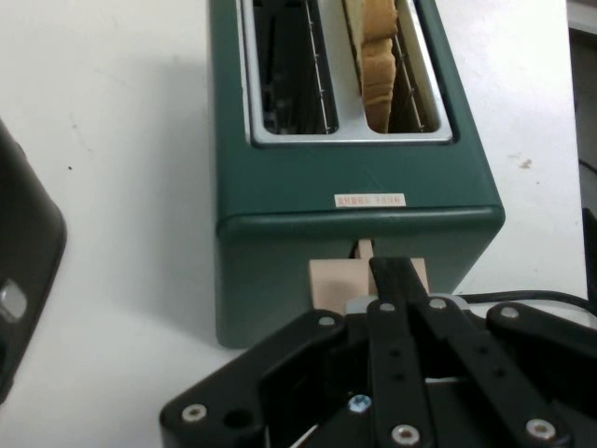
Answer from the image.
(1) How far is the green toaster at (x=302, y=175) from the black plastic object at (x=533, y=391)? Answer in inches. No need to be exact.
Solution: 6 in
